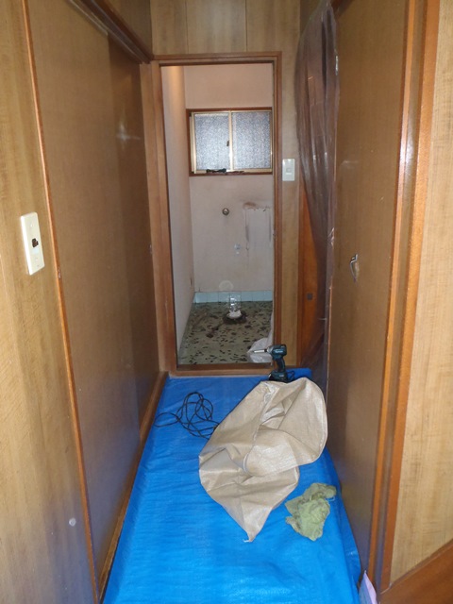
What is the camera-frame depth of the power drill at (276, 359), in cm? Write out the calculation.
Edges: (273, 344), (273, 381)
Actual size across the view ≈ 22.3 cm
Size in the image = 381 - 344 = 37 px
Focal length ≈ 490 px
Depth = focal length × actual size / size in the image = 490 × 22.3 / 37 = 295.3 cm
